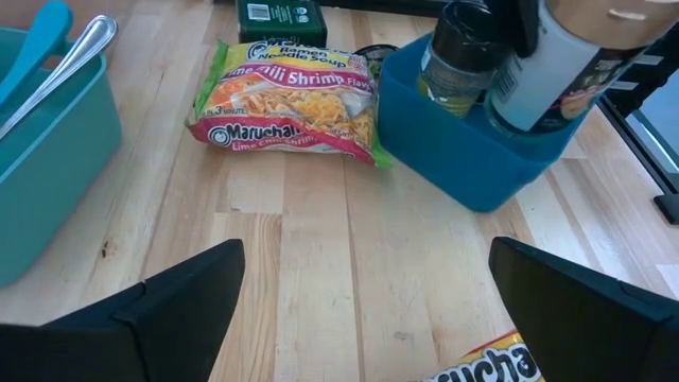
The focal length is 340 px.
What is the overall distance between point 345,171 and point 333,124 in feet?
0.126

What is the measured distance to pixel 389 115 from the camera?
0.252 metres

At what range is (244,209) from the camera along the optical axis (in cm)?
22.8

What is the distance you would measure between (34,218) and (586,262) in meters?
0.339

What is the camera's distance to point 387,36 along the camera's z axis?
384mm

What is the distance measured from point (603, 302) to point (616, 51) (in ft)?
0.504

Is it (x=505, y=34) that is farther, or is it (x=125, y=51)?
(x=125, y=51)

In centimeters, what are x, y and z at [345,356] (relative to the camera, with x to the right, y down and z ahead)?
(0.2, 8.6, 18.2)

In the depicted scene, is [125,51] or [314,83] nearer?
[314,83]

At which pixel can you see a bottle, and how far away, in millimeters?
(458, 58), 202 millimeters

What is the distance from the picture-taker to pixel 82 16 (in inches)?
13.23

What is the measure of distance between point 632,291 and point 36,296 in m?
0.250

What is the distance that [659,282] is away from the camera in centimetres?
23.5

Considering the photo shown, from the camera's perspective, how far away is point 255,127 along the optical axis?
0.760ft

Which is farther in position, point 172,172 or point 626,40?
point 172,172

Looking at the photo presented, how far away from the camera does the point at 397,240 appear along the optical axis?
22.9 cm

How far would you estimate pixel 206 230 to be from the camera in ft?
0.706

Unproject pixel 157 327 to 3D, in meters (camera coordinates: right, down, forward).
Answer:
(-0.034, 0.025, 0.064)
